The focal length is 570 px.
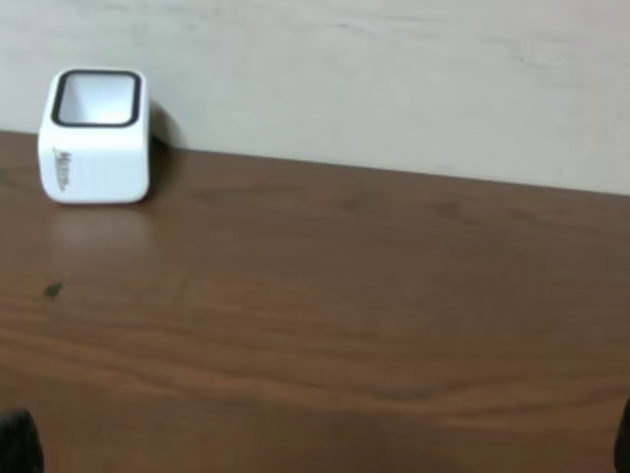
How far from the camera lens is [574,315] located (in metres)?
0.421

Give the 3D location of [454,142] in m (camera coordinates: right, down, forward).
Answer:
(0.143, -0.096, 0.586)

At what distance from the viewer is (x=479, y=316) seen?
1.340 ft

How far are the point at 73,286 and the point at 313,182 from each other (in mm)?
260

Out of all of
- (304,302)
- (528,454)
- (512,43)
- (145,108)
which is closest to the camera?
(528,454)

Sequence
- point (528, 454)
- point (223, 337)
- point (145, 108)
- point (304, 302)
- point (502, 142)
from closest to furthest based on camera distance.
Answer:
point (528, 454) → point (223, 337) → point (304, 302) → point (145, 108) → point (502, 142)

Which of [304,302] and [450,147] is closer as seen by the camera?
[304,302]

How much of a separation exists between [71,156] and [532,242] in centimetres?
39.9

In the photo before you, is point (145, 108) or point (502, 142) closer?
point (145, 108)

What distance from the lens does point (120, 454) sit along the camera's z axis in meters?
0.285

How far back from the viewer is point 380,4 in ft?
1.713

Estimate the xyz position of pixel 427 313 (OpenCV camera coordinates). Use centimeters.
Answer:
(8.0, 5.5, 40.7)

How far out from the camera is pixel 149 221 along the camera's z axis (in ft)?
1.583

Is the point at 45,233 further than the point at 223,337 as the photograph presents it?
Yes

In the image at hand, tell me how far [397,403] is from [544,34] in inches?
14.92

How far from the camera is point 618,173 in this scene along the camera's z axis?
59.3 centimetres

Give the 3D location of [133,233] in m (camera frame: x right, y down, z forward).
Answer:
(-0.147, -0.002, 0.464)

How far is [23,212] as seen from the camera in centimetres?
47.5

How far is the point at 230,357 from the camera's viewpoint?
0.352 m

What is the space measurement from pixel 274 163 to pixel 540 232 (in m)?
0.274

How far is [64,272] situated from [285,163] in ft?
0.883

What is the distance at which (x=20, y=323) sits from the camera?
1.183ft

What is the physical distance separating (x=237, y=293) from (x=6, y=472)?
323mm
